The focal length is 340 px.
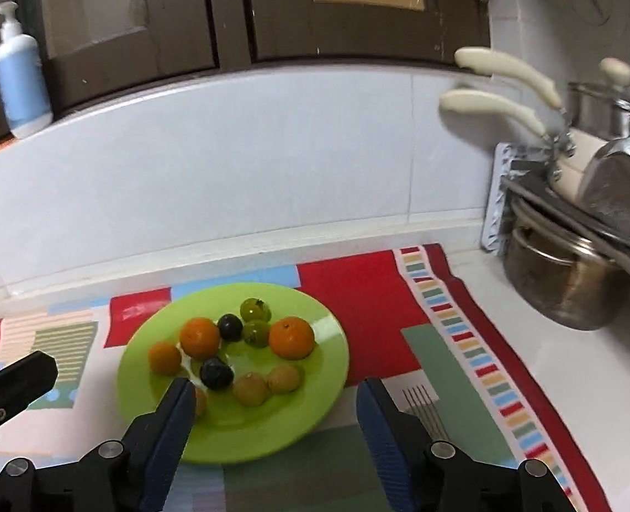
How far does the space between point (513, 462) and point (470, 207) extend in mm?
349

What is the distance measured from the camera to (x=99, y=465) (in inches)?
2.20

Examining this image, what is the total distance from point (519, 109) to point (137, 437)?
1.393 feet

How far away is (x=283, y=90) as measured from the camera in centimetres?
32.9

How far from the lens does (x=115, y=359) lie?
1.002 ft

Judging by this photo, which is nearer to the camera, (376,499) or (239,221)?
(376,499)

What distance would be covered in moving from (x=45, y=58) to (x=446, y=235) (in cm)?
59.4

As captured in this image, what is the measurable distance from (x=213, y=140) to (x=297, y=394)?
26.8 cm

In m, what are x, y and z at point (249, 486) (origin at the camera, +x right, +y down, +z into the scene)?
(-0.043, 0.165, 0.200)

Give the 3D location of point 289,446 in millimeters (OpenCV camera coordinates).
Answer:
(-17, 145, 231)

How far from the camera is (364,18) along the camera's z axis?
14.10 inches

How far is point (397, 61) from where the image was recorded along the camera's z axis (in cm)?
39.4

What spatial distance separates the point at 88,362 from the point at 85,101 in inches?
12.64

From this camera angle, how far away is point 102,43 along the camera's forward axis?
296 millimetres

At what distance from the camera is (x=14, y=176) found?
0.28 metres

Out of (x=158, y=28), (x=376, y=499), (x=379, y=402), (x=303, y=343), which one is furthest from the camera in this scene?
(x=158, y=28)

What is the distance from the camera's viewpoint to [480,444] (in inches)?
8.63

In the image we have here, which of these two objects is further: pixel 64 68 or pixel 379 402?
pixel 64 68

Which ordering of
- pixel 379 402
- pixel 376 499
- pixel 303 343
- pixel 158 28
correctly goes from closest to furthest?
pixel 379 402
pixel 376 499
pixel 303 343
pixel 158 28

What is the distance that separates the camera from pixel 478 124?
39.4 cm

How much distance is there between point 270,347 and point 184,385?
20.0 centimetres

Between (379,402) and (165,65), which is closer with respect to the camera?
(379,402)

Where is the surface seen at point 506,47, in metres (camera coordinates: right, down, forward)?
(0.289, -0.313, 0.374)
